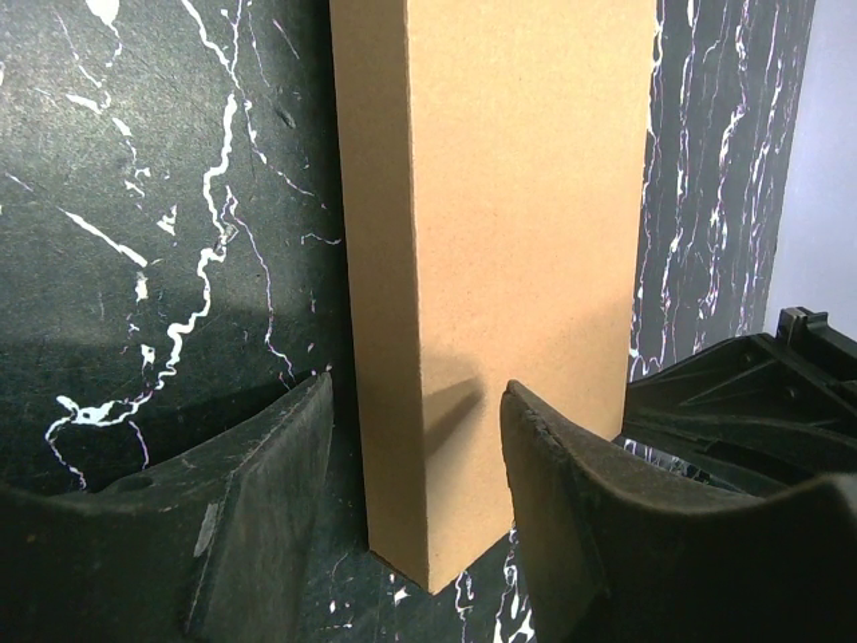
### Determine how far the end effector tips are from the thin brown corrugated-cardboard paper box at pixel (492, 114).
Close to 7.8 cm.

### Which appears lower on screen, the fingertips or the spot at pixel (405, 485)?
The spot at pixel (405, 485) is lower in the photo.

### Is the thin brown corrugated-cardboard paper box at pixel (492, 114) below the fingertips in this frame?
No.

